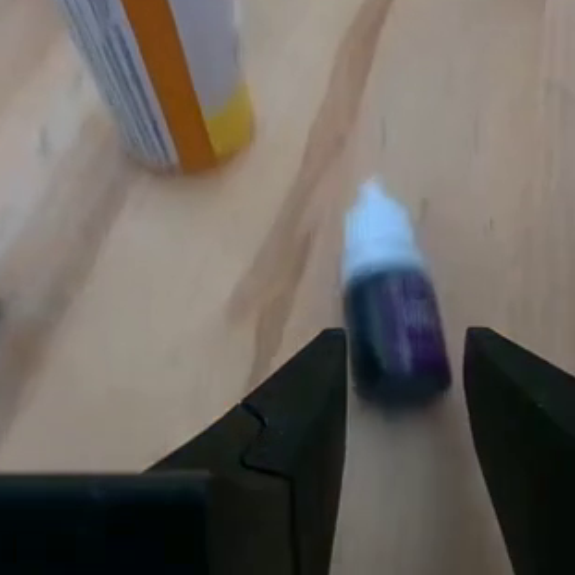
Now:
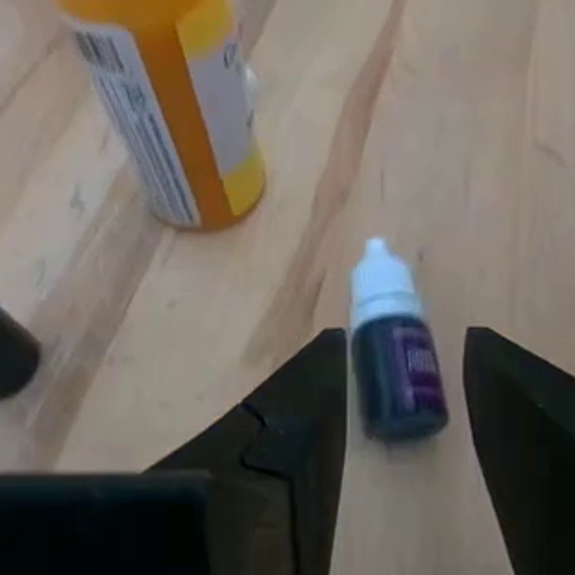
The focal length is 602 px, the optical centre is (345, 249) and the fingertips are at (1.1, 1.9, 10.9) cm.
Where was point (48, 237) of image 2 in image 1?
[14, 182]
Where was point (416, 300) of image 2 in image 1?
[417, 250]
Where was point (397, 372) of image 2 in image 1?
[395, 328]
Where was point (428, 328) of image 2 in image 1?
[429, 280]
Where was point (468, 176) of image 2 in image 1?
[478, 122]
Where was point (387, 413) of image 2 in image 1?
[385, 372]
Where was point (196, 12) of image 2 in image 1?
out of view
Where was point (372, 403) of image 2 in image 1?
[368, 362]
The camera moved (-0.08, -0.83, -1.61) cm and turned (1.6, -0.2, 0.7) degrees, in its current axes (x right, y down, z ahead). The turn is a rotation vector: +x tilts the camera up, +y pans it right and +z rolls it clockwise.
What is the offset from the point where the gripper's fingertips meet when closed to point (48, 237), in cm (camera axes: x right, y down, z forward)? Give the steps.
In image 1: (14, 182)
Lens distortion: small
Corrected for the turn = (14, 182) rotated by (-1.6, 0.2, -0.7) degrees = (17, 203)
Shift in y = 203 - 237 = -34 px
Pixels from centre = 203 - 249 = -46 px
Depth = (focal length · move down - pixels from centre · move ahead) / shift = (602 · (-0.83) - (-46) · (-1.61)) / (-34) = (-499.66 - 74.06) / (-34) = -573.72 / (-34) = 16.9 cm
Right of the camera = (x - centre x) · depth / focal length = (48 - 345) · 16.9 / 602 = -8.3 cm
Down from the camera = (y - centre y) · depth / focal length = (237 - 249) · 16.9 / 602 = -0.3 cm
Offset = (right, down, depth) - fingertips = (-8.3, -0.3, 16.9) - (1.1, 1.9, 10.9) = (-9.4, -2.2, 6.0) cm
Between the fingers? no
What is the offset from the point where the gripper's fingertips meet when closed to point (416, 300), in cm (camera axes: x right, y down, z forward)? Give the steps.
In image 1: (417, 250)
Lens distortion: small
Corrected for the turn = (417, 250) rotated by (-1.6, 0.2, -0.7) degrees = (419, 266)
Shift in y = 266 - 300 = -34 px
Pixels from centre = 266 - 249 = 17 px
Depth = (focal length · move down - pixels from centre · move ahead) / shift = (602 · (-0.83) - 17 · (-1.61)) / (-34) = (-499.66 - (-27.37)) / (-34) = -472.29 / (-34) = 13.9 cm
Right of the camera = (x - centre x) · depth / focal length = (416 - 345) · 13.9 / 602 = 1.6 cm
Down from the camera = (y - centre y) · depth / focal length = (300 - 249) · 13.9 / 602 = 1.2 cm
Offset = (right, down, depth) - fingertips = (1.6, 1.2, 13.9) - (1.1, 1.9, 10.9) = (0.5, -0.7, 3.0) cm
Between the fingers? no
